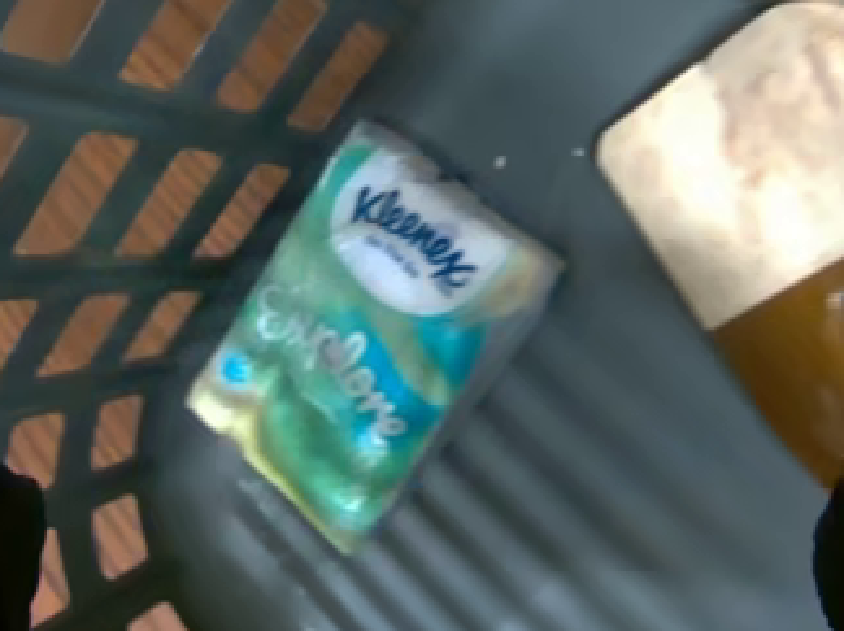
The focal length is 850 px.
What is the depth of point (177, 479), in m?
0.208
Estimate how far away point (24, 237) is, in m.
0.136
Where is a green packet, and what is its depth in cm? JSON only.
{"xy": [390, 310], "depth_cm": 16.4}
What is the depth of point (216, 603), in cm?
20.3
